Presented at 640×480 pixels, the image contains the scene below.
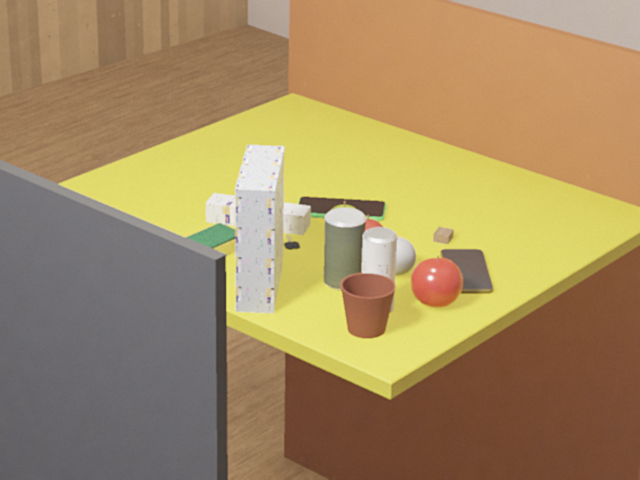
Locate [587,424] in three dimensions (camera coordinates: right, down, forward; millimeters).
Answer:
(525, 362, 3226)

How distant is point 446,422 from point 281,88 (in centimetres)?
280.4

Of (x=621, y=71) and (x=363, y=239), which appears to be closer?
(x=363, y=239)

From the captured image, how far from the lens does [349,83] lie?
3351 millimetres

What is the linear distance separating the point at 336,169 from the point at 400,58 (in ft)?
0.953

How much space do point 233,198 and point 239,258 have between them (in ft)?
1.164

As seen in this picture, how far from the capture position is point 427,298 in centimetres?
258.2

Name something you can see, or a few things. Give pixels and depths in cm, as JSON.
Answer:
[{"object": "block", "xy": [443, 235], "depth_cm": 281.9}, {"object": "cup", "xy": [367, 303], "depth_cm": 247.9}]

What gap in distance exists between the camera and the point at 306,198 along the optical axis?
296.4 cm

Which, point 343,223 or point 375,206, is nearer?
point 343,223

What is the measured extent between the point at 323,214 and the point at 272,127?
43.8cm

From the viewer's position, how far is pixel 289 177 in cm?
306.8

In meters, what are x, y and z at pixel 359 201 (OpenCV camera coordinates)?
(0.071, -0.069, 2.957)

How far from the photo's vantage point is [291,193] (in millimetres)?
3003

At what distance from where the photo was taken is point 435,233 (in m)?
2.825

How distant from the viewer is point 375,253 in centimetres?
253.4

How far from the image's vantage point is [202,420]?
6.915ft

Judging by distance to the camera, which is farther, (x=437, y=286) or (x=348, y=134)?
(x=348, y=134)
